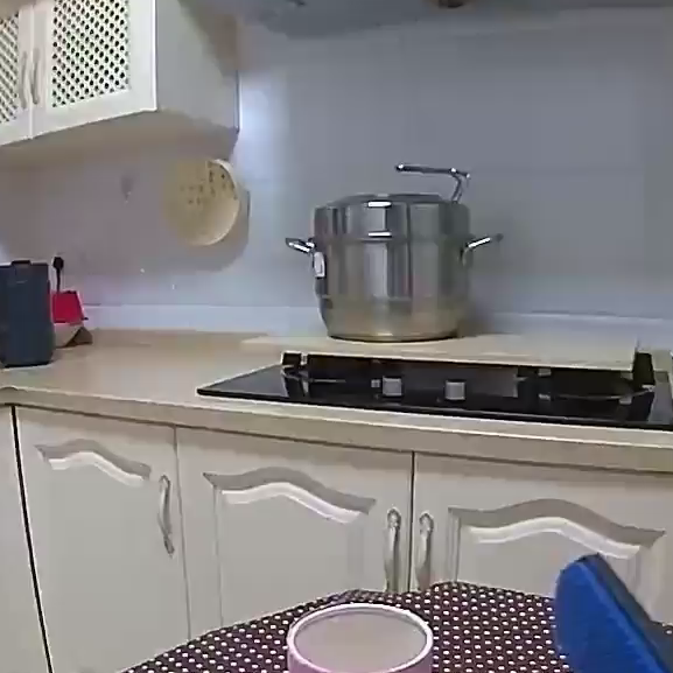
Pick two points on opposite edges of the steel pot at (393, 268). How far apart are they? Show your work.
Physical size ≈ 28.9 cm
Edge pixels: (318, 295), (473, 235)
Size in pixels = sqrt((473 - 318)^2 + (295 - 235)^2) = 166 px
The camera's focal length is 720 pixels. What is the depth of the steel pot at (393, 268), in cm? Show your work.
Depth = focal length * physical size / size in pixels = 720 * 28.9 / 166 = 125.3 cm
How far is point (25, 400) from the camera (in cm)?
135.6
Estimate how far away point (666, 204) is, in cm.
122.1
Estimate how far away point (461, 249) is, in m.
1.19
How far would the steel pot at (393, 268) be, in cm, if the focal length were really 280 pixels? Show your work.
Depth = focal length * physical size / size in pixels = 280 * 28.9 / 166 = 48.7 cm
